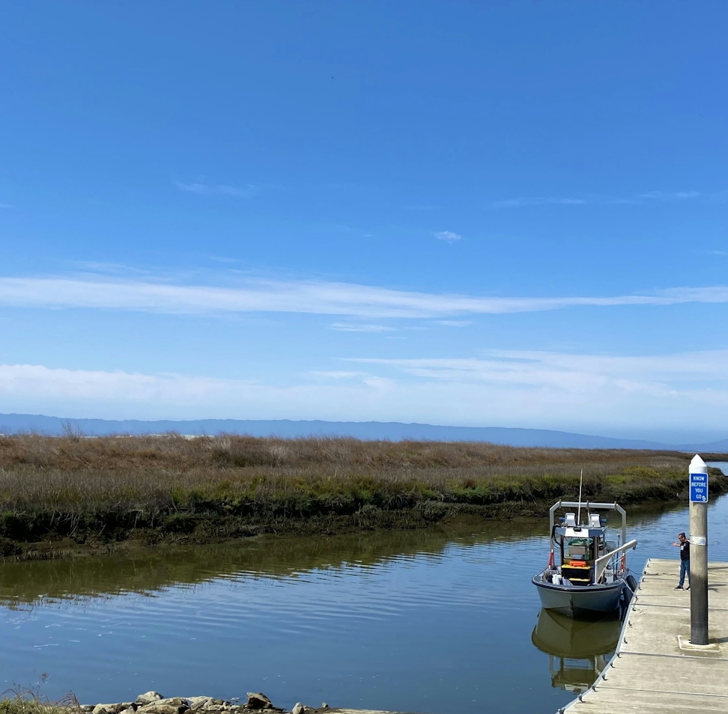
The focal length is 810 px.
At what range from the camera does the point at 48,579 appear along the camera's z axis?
2562cm

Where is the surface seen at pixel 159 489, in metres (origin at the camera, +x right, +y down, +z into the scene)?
(-8.98, 5.87, 35.71)

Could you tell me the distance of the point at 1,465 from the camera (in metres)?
44.7

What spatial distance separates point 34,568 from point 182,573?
4892 millimetres

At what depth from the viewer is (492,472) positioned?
58672 millimetres

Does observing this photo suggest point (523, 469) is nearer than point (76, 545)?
No

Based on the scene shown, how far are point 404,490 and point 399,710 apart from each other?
30931 millimetres

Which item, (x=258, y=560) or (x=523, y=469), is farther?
(x=523, y=469)

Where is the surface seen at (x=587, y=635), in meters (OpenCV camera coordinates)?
(5.70, 7.12, 20.02)

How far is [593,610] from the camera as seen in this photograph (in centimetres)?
2061

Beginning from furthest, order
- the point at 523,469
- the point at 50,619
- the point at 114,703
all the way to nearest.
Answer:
the point at 523,469, the point at 50,619, the point at 114,703

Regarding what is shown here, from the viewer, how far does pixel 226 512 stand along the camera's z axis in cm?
3655

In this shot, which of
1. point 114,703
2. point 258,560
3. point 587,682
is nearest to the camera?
point 114,703

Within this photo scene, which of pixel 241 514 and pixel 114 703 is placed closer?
pixel 114 703

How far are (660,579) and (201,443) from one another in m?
43.3

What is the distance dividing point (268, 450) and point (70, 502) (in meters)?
27.5

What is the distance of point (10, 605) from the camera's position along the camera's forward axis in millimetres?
21735

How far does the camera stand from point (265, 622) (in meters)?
20.1

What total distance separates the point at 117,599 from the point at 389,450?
50543 millimetres

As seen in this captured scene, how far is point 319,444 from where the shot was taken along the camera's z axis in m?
70.3

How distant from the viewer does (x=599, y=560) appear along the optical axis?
2114 cm

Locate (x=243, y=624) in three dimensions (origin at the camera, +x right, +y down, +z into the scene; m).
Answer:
(-2.97, 6.66, 19.84)

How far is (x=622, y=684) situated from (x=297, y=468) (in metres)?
40.1
